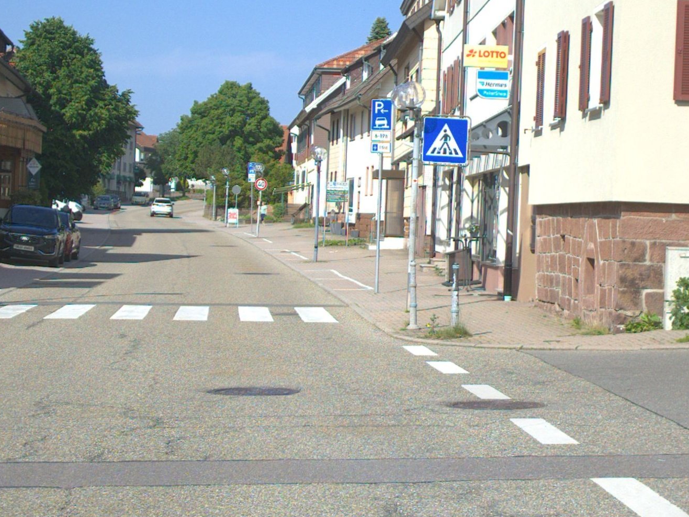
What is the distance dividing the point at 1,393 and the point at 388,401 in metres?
3.36

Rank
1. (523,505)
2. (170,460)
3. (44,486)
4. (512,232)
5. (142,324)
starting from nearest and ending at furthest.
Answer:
(523,505) → (44,486) → (170,460) → (142,324) → (512,232)

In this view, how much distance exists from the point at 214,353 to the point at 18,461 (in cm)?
907

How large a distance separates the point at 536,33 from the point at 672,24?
32.3 feet

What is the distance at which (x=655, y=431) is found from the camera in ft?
41.3

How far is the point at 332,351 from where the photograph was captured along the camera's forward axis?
20.5 m

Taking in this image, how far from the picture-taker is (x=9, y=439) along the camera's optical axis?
12166 millimetres

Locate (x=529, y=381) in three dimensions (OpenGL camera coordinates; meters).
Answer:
(1.71, -1.14, -16.65)

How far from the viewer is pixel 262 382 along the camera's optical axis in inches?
643

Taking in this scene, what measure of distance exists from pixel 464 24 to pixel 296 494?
1602 inches

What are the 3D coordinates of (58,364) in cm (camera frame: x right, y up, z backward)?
(-293, -108, -1834)

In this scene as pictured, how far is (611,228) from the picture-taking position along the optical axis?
2442 centimetres

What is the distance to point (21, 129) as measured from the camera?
2686 inches

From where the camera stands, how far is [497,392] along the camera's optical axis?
15480mm

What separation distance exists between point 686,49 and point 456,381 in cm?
750

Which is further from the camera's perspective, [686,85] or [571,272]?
[571,272]

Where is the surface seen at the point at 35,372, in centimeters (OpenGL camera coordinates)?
(-304, -111, -1758)

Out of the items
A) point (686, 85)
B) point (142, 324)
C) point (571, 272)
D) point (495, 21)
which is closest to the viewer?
point (686, 85)

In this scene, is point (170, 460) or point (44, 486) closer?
point (44, 486)

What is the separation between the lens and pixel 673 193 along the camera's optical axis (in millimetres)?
22406

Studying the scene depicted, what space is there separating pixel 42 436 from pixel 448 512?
13.3 ft

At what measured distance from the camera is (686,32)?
22.3 m

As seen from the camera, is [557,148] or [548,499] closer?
[548,499]
